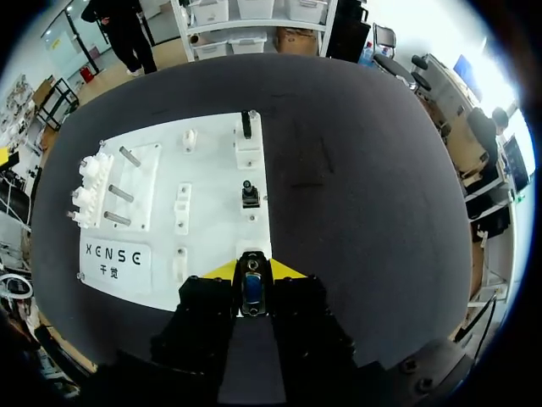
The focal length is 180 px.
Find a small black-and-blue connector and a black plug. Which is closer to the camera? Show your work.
Small black-and-blue connector: pixel (252, 289), depth ≈ 9.6 cm
Black plug: pixel (251, 196), depth ≈ 16.7 cm
Comparison: 9.6 < 16.7
Closer to the camera: small black-and-blue connector
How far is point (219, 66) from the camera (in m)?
0.291
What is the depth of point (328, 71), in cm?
29.1
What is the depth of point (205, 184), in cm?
19.7
